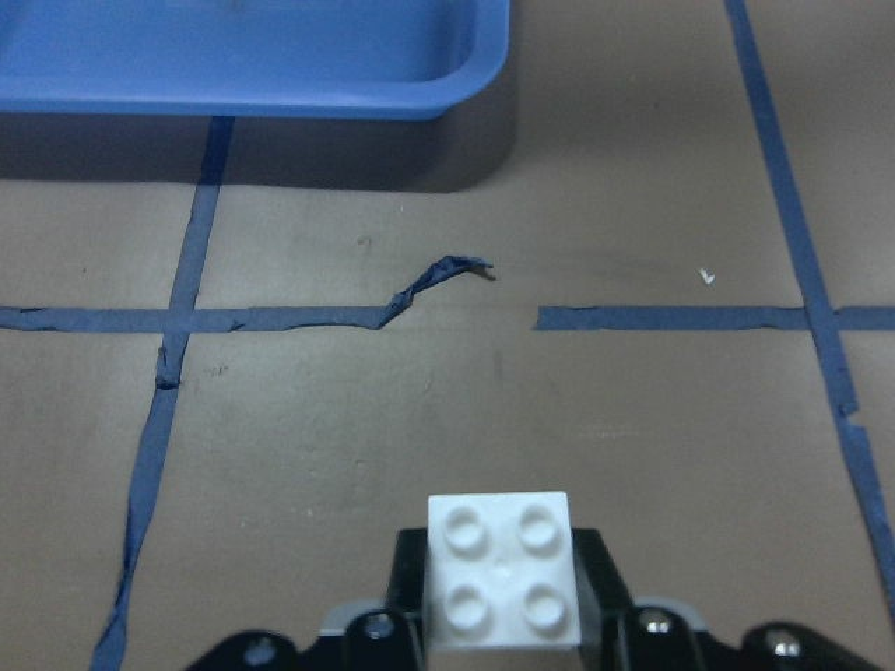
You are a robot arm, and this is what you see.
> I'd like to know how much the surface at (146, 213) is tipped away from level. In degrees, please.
0
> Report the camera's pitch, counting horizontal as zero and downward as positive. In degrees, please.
65
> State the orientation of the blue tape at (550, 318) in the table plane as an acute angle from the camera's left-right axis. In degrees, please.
0
